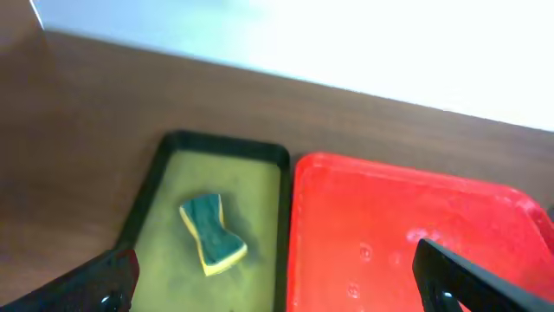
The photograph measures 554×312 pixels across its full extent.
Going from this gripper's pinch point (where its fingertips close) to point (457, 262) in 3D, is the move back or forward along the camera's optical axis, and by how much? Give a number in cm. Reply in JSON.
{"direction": "back", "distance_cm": 2.1}

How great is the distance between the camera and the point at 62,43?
56.3 centimetres

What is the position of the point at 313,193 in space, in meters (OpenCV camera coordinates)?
(0.053, 0.055, 0.421)

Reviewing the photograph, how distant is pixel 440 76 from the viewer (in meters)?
0.58

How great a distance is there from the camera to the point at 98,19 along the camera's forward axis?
0.57 metres

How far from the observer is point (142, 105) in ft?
1.59

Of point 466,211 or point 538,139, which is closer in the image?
point 466,211

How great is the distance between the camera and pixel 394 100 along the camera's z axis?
0.62 m

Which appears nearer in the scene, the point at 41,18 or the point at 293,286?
the point at 293,286

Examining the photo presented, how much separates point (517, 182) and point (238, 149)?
512 millimetres

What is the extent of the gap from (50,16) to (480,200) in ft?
2.94

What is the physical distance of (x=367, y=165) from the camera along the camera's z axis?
18.30 inches

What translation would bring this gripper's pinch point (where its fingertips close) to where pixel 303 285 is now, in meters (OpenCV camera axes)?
(0.031, 0.118, 0.236)

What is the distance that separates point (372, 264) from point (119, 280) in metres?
0.34

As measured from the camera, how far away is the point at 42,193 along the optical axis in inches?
13.93

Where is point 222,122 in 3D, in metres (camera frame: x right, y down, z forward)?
(-0.098, -0.059, 0.488)

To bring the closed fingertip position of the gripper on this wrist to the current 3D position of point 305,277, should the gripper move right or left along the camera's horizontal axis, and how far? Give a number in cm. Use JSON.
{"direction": "right", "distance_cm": 3.3}

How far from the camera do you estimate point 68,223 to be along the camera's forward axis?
0.34 m

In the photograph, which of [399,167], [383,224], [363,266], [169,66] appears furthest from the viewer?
[169,66]

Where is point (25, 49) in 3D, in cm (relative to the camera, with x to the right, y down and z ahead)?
(-48.4, -20.5, 53.3)

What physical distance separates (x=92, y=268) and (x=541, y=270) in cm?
55.3

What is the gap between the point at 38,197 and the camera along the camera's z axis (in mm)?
350

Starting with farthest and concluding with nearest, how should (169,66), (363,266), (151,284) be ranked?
(169,66) → (363,266) → (151,284)

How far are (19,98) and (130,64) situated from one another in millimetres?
185

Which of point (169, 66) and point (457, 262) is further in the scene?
point (169, 66)

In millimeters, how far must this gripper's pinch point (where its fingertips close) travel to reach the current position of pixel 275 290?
257

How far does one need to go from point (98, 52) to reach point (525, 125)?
0.95 meters
